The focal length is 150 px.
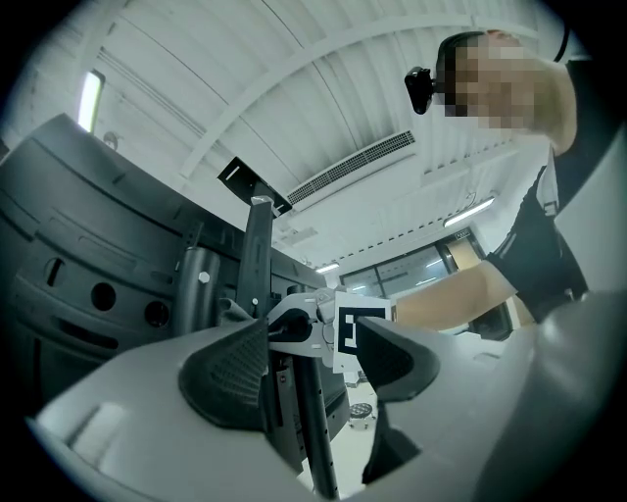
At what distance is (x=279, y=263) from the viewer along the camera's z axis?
0.536 m

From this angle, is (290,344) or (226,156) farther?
(226,156)

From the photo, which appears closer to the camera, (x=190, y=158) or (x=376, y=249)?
(x=190, y=158)

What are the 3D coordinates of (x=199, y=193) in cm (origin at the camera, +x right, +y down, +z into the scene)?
(-138.3, -66.7, 149.9)

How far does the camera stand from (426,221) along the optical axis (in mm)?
2748

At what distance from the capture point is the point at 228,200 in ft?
5.635

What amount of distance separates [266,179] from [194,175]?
840mm

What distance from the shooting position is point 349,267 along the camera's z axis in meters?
3.890

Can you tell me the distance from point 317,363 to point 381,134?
6.134 ft

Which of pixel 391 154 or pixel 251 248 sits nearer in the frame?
pixel 251 248

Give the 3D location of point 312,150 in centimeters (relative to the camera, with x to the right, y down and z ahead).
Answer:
(-0.4, -99.9, 135.7)

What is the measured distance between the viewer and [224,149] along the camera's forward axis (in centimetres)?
118.3

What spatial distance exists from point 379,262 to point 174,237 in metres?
4.007

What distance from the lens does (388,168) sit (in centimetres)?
127.0

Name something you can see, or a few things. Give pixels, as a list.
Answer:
- stand pole [315, 436]

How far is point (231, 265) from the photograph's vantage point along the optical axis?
0.336 meters

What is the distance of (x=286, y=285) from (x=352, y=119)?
1.541m

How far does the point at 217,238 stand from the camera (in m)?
0.341
